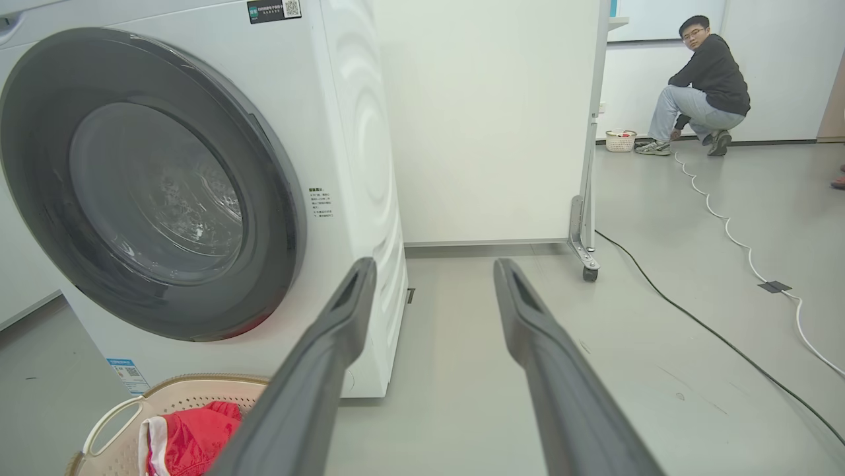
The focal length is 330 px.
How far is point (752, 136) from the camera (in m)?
2.135
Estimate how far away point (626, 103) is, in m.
2.478
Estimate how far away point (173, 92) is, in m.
0.394
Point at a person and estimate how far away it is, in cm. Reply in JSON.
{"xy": [706, 80], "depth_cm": 187.3}
